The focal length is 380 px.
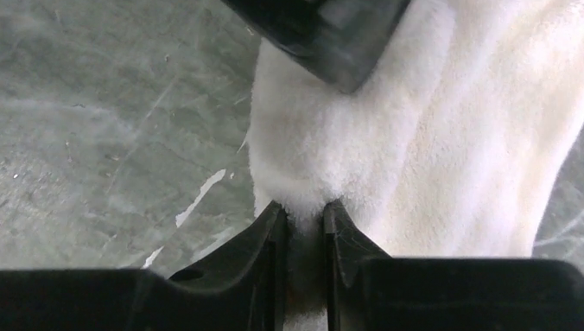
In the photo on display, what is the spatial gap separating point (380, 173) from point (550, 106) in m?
0.094

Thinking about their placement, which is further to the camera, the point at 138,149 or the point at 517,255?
the point at 517,255

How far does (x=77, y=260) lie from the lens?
155 mm

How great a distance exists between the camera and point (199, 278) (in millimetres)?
72

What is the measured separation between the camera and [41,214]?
147 mm

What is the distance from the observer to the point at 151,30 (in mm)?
140

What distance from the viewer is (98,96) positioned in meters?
0.142

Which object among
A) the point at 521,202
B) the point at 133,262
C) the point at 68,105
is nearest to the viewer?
the point at 68,105

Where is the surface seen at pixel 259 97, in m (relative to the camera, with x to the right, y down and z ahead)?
(-0.012, -0.027, 0.150)

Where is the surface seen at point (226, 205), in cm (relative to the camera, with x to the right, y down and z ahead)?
(-2.8, 1.7, 16.4)

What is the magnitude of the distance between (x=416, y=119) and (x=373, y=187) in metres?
0.036

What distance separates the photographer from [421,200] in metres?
0.169

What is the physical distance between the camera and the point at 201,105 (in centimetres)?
15.1

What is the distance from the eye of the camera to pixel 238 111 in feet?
0.510

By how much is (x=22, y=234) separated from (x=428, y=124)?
16.7 cm

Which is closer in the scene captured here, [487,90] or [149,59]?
[149,59]

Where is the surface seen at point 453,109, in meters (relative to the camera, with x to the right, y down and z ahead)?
(0.073, -0.025, 0.162)

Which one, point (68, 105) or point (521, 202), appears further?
point (521, 202)

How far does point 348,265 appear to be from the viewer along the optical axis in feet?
0.256

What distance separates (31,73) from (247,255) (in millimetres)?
106

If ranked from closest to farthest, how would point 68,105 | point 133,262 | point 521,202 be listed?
point 68,105 < point 133,262 < point 521,202

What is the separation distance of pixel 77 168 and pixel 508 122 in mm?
186

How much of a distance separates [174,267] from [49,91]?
8.3 cm
